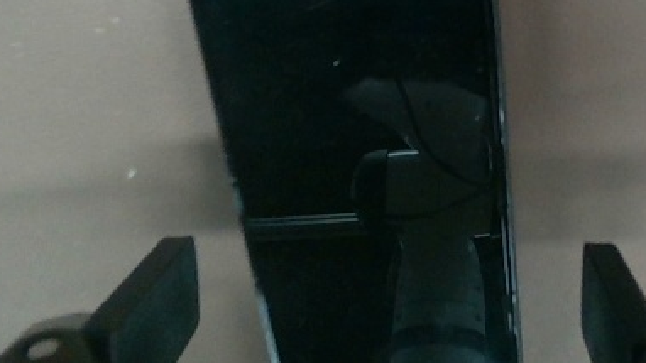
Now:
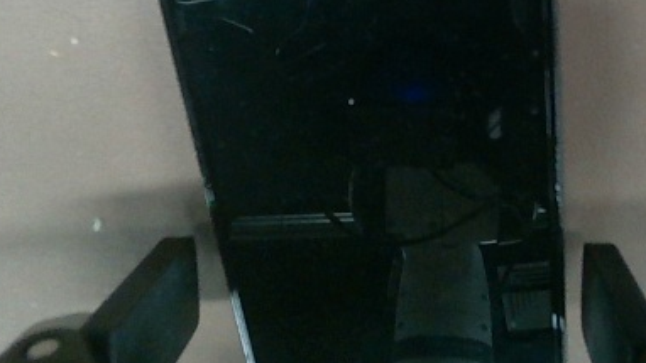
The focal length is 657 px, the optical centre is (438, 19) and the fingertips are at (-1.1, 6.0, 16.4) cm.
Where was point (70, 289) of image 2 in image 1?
[108, 230]
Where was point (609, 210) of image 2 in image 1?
[556, 161]
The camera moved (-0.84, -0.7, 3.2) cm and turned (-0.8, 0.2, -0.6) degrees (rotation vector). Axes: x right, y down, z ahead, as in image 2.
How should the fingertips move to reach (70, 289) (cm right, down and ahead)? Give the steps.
In image 1: (108, 230)
Lens distortion: small
With the camera's turn undone = (108, 230) rotated by (0.8, -0.2, 0.6) degrees = (104, 217)
Shift in y = 217 - 289 = -72 px
Pixels from centre = 217 - 19 = 198 px
Depth = (focal length * move down - pixels from centre * move ahead) / shift = (657 * (-0.7) - 198 * 3.2) / (-72) = (-459.9 - 633.6) / (-72) = -1093.5 / (-72) = 15.2 cm
Right of the camera: about -8.7 cm
Down from the camera: about 6.3 cm
Offset = (right, down, depth) - fingertips = (-8.7, 6.3, 15.2) - (-1.1, 6.0, 16.4) = (-7.6, 0.3, -1.2) cm
Would closing now pinch that exact spot? no
